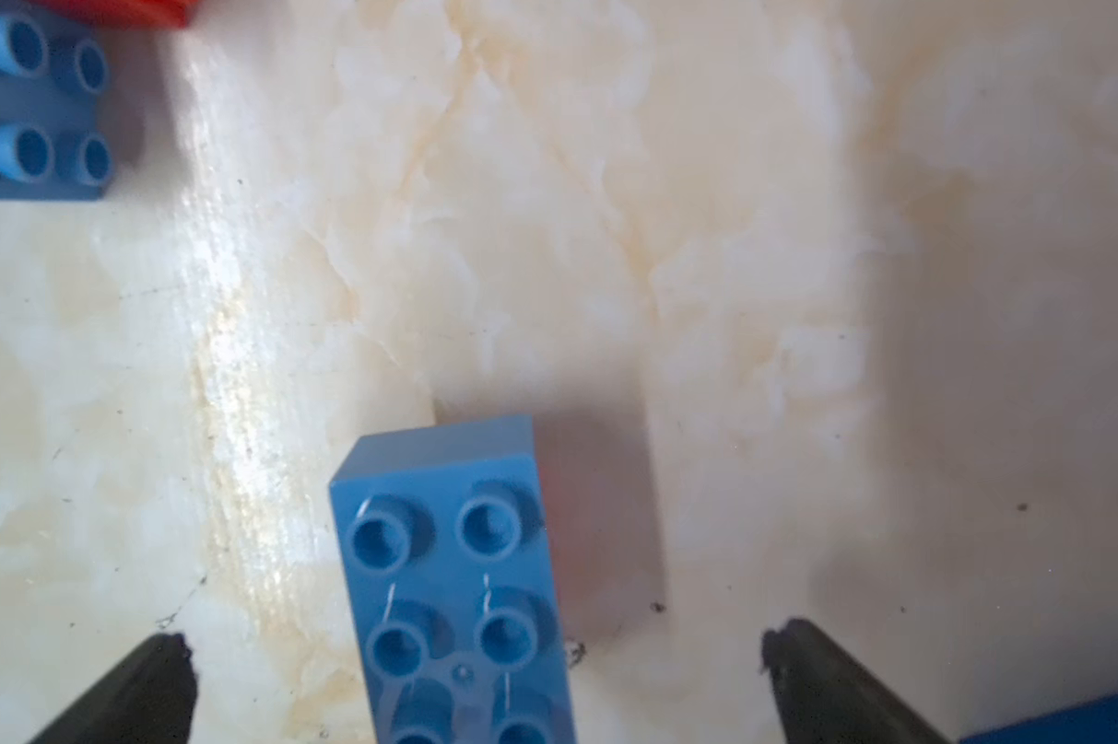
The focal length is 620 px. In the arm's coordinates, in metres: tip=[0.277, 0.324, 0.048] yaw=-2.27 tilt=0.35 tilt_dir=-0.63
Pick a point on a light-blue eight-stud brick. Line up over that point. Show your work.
Light-blue eight-stud brick: pixel (454, 699)
Spot straight below the gripper: (486, 669)
Gap right in the image ≈ -0.005 m
Gap up in the image ≈ -0.005 m
Image right, in the arm's axes = (cos(yaw), sin(yaw)) = (cos(-2.27), sin(-2.27)) = (-0.644, -0.765)
Image up, in the arm's axes = (-sin(yaw), cos(yaw)) = (0.765, -0.644)
Move = gap right × image right + gap up × image up = -0.005 × (-0.644, -0.765) + (-0.005) × (0.765, -0.644) = (-0.001, 0.007) m
New position = tip + move = (0.277, 0.324) + (-0.001, 0.007) = (0.276, 0.331) m
Distance to move = √((-0.001)² + 0.007²) = 0.007 m
Lined up to begin with (within 0.02 m)? 0.007 < 0.02, so yes
